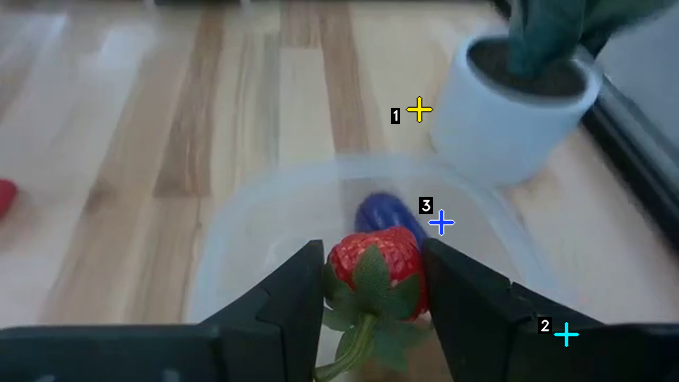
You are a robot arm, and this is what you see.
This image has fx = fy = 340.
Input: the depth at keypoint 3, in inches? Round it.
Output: 9 inches
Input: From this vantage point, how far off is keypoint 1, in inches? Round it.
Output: 12 inches
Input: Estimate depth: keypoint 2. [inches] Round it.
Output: 2 inches
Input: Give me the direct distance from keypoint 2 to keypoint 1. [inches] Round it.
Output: 11 inches
